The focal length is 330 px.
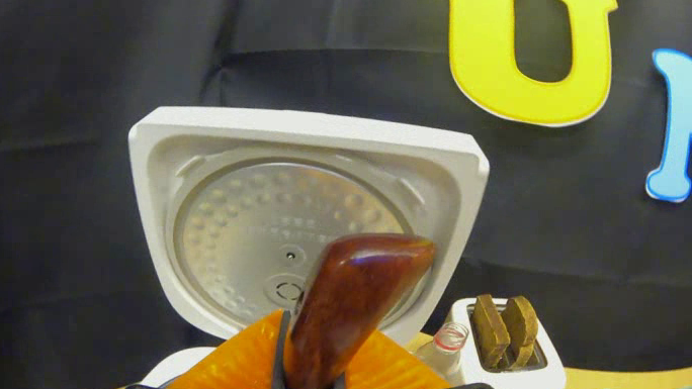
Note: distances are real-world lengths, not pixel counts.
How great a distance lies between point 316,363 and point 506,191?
517mm

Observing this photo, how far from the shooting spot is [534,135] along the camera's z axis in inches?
18.73

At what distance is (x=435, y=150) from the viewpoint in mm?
175

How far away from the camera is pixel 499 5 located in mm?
430

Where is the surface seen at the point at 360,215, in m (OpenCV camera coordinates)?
(0.009, 0.015, 0.201)

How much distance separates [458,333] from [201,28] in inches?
31.55

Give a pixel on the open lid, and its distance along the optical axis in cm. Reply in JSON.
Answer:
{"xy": [304, 210], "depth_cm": 20.2}

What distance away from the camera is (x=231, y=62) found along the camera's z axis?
655mm

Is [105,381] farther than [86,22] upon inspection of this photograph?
Yes

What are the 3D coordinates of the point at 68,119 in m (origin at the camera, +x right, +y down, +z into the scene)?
(-0.664, -0.198, 0.558)

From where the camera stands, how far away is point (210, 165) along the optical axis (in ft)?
0.61

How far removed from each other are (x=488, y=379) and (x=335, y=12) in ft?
2.28

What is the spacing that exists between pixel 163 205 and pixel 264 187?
7.8 cm

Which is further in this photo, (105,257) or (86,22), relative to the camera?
(105,257)

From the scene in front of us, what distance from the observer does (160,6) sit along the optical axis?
582 millimetres

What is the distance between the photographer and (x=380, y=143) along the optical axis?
17.4cm

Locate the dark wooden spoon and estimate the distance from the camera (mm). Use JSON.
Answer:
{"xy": [354, 297], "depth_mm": 74}

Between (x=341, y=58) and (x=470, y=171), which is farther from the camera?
(x=341, y=58)

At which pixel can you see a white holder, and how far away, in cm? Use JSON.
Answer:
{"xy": [508, 357], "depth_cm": 26.2}

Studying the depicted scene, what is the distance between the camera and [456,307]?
368mm

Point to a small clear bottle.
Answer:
[450,338]
